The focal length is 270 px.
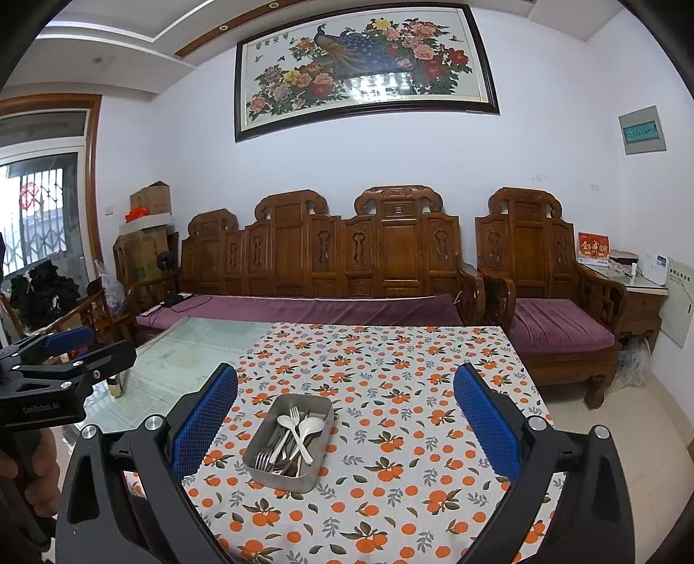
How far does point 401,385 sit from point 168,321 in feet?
4.802

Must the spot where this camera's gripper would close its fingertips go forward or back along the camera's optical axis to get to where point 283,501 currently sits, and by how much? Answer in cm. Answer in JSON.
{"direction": "forward", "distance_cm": 20.0}

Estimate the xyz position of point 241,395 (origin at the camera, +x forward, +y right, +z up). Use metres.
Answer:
(0.612, -0.266, -0.261)

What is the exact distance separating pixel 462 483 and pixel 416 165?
1.558m

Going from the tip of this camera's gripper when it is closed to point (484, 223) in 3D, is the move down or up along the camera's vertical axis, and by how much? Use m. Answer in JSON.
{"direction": "up", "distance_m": 0.443}

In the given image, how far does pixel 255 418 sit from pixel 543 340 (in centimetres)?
105.5

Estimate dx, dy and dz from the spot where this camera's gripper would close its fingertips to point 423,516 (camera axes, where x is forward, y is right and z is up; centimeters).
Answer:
(15.6, 11.7, -30.2)

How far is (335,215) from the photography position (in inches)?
63.81

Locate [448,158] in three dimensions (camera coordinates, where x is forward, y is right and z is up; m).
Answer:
(1.367, 0.616, 0.801)

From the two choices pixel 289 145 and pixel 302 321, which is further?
pixel 289 145

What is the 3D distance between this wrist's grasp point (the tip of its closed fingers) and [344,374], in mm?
583

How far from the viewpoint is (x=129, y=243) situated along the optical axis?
1.639 meters

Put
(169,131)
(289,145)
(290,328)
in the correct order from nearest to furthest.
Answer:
(290,328) < (289,145) < (169,131)

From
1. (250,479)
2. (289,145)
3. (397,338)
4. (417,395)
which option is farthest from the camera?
(289,145)

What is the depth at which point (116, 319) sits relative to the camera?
1453 millimetres

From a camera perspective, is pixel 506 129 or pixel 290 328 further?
pixel 506 129

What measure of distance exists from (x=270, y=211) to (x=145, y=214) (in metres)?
1.187

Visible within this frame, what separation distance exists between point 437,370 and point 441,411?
0.519ft

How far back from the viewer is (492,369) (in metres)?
0.618

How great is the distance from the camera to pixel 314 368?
28.46 inches

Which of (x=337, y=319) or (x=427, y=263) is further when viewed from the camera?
(x=427, y=263)

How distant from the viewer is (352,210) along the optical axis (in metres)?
1.611

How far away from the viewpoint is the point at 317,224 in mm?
1652

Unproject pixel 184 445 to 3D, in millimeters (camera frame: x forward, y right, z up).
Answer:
(65, -52, -50)

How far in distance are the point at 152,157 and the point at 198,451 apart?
298.8 centimetres

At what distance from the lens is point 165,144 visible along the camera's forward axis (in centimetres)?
182.6

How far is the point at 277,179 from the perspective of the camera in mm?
1674
